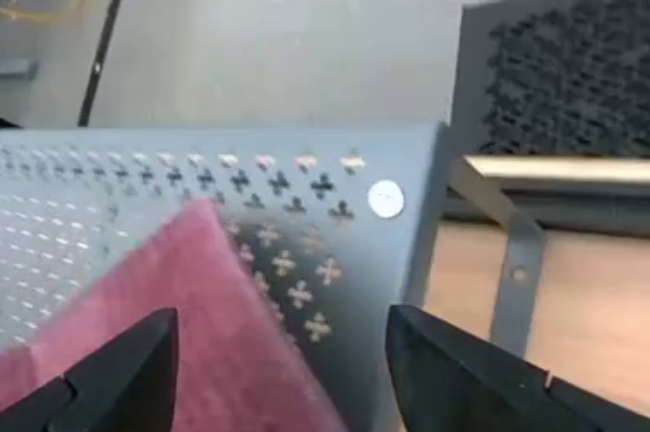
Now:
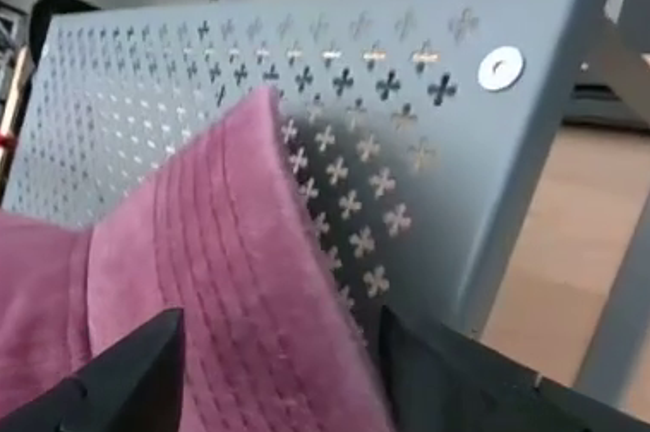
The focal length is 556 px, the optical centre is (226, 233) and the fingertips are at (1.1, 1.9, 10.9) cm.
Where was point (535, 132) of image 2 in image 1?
[420, 252]
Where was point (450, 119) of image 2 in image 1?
[351, 239]
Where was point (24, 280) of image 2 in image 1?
out of view
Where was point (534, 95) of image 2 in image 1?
[415, 221]
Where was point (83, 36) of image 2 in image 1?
out of view
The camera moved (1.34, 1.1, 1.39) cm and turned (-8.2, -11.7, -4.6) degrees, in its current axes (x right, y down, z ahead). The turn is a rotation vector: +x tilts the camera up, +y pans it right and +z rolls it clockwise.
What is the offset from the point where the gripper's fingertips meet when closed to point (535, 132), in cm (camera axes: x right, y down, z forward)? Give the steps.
In image 1: (420, 252)
Lens distortion: small
Corrected for the turn = (420, 252) rotated by (8.2, 11.7, 4.6) degrees = (561, 192)
Shift in y = 192 - 132 = 60 px
Pixels from centre = 192 - 233 = -41 px
Depth = (focal length * move down - pixels from centre * move ahead) / shift = (556 * 1.1 - (-41) * 1.39) / 60 = (611.6 - (-56.99)) / 60 = 668.59 / 60 = 11.1 cm
Right of the camera = (x - centre x) * depth / focal length = (535 - 226) * 11.1 / 556 = 6.2 cm
Down from the camera = (y - centre y) * depth / focal length = (132 - 233) * 11.1 / 556 = -2.0 cm
From the fingertips = (right, down, depth) - fingertips = (6.2, -2.0, 11.1) - (1.1, 1.9, 10.9) = (5.1, -3.9, 0.2) cm
Between the fingers? no
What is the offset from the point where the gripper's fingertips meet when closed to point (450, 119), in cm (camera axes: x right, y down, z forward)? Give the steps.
In image 1: (351, 239)
Lens distortion: small
Corrected for the turn = (351, 239) rotated by (8.2, 11.7, 4.6) degrees = (482, 172)
Shift in y = 172 - 119 = 53 px
Pixels from centre = 172 - 233 = -61 px
Depth = (focal length * move down - pixels from centre * move ahead) / shift = (556 * 1.1 - (-61) * 1.39) / 53 = (611.6 - (-84.79)) / 53 = 696.39 / 53 = 13.1 cm
Right of the camera = (x - centre x) * depth / focal length = (450 - 226) * 13.1 / 556 = 5.3 cm
Down from the camera = (y - centre y) * depth / focal length = (119 - 233) * 13.1 / 556 = -2.7 cm
From the fingertips = (right, down, depth) - fingertips = (5.3, -2.7, 13.1) - (1.1, 1.9, 10.9) = (4.2, -4.6, 2.2) cm
Between the fingers? no
